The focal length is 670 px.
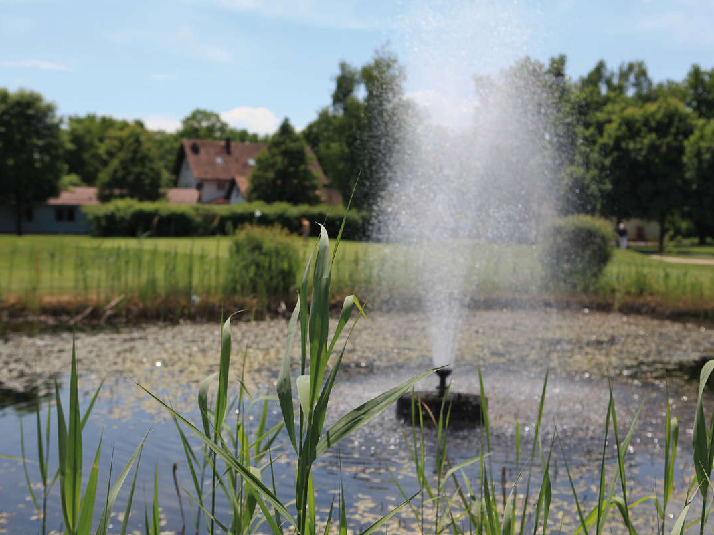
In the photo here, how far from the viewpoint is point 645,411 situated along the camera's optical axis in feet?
20.2

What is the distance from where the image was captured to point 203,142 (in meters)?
61.6

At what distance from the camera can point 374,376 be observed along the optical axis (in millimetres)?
7100

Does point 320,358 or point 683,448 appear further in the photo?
point 683,448

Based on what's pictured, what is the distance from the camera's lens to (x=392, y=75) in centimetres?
1204

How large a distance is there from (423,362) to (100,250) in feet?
19.2

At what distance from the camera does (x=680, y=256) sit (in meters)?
29.9

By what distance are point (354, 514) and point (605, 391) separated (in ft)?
12.8

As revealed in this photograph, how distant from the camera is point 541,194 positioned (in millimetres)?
22516

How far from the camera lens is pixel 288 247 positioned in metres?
11.3

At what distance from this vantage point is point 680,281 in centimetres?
1336

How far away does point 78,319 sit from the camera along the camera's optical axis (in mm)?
9750

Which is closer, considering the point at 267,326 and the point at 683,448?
the point at 683,448

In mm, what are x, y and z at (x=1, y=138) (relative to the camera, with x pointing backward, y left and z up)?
(-40131, 21371, 7733)

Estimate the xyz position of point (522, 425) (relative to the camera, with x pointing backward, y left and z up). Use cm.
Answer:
(-545, -136, -130)

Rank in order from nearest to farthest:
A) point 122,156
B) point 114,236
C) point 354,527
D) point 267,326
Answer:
1. point 354,527
2. point 267,326
3. point 114,236
4. point 122,156

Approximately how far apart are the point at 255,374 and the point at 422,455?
494 centimetres

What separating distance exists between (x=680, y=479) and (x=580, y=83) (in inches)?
1928

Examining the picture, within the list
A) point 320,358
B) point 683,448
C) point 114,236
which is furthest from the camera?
point 114,236

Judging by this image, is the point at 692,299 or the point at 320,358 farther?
the point at 692,299

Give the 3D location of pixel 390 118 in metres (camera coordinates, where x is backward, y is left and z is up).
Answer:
(-14.51, -0.73, 3.26)

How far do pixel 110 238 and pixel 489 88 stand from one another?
986 inches

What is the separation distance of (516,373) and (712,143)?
3212 cm
